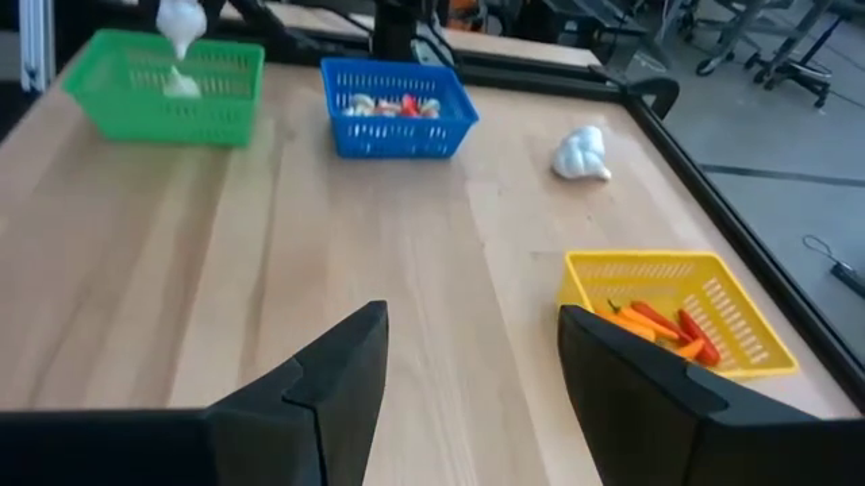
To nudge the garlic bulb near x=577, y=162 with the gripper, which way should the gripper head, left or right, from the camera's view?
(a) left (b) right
(b) right
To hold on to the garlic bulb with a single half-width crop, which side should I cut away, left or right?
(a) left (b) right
(a) left
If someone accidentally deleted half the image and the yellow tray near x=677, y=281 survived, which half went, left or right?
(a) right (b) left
(b) left
